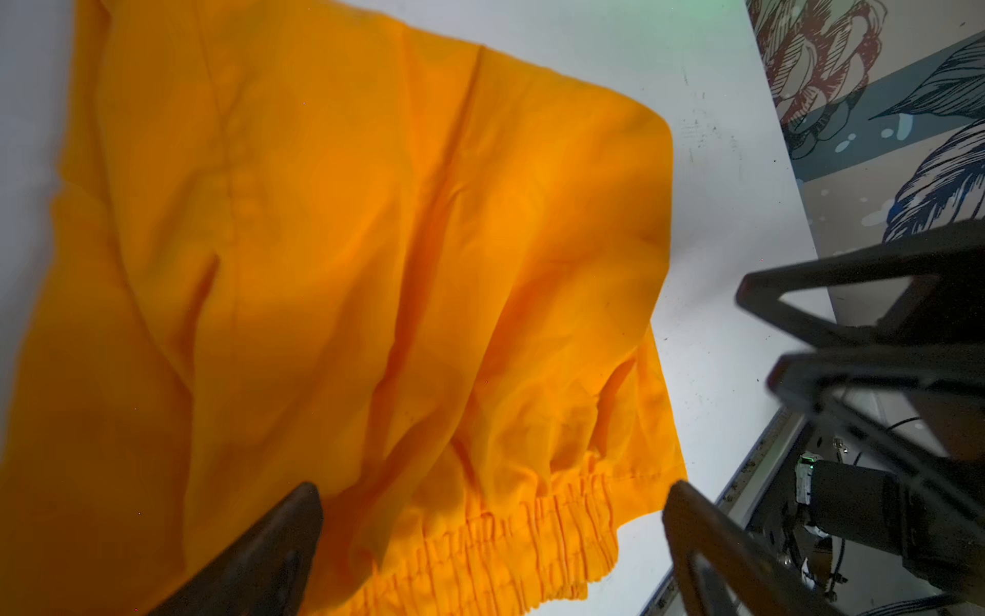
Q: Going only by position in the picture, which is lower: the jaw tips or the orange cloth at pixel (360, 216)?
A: In the picture, the jaw tips appear lower than the orange cloth at pixel (360, 216).
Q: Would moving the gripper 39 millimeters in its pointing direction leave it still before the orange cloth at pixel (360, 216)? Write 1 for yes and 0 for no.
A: 1
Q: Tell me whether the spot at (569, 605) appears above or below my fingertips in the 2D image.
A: The spot at (569, 605) appears below the fingertips in the 2D image.
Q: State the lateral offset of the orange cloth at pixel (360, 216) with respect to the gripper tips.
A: That's 4.7 centimeters to the left.
